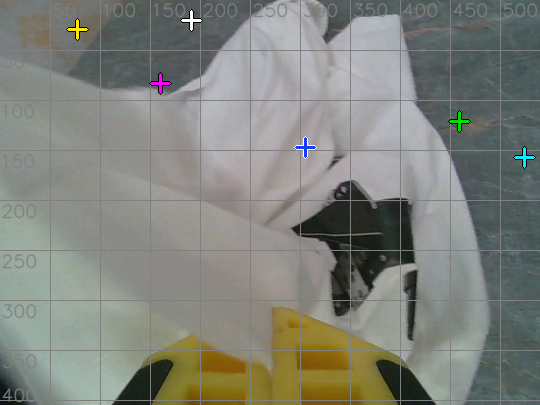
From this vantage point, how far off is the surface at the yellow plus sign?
The range from the camera to the surface at the yellow plus sign is 56.0 centimeters.
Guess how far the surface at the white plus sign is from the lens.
As far as I can tell, the surface at the white plus sign is 43.0 centimeters from the camera.
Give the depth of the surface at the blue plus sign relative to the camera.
The image puts the surface at the blue plus sign at a depth of 22.1 centimeters.
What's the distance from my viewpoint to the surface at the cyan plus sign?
The camera is separated from the surface at the cyan plus sign by 22.8 centimeters.
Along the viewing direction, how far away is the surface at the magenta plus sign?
The estimated depth of the surface at the magenta plus sign from the camera is 40.6 centimeters.
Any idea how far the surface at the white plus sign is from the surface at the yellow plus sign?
The distance from the surface at the white plus sign to the surface at the yellow plus sign is 26.8 centimeters.
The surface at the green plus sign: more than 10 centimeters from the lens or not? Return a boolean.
True
